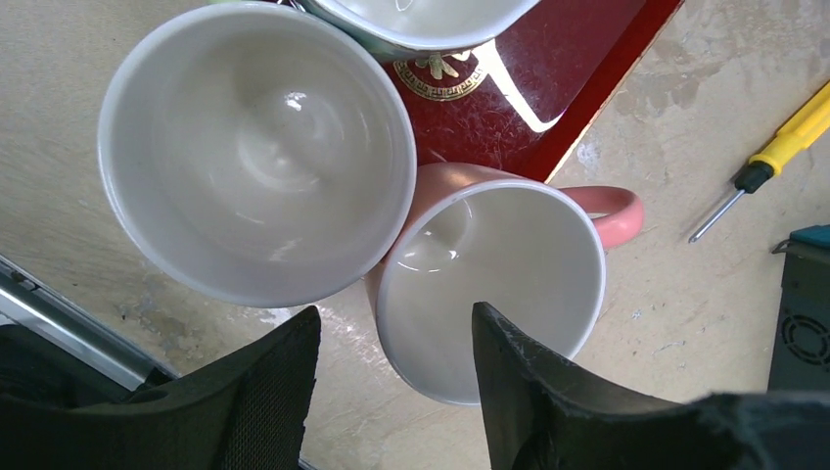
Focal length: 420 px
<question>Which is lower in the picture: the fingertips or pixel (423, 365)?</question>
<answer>pixel (423, 365)</answer>
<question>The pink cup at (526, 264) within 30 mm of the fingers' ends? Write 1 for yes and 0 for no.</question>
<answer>0</answer>
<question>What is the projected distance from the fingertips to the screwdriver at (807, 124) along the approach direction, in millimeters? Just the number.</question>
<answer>149</answer>
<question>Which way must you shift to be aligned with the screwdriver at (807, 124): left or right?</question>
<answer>right</answer>
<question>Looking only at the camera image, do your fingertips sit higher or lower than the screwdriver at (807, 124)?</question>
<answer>lower</answer>
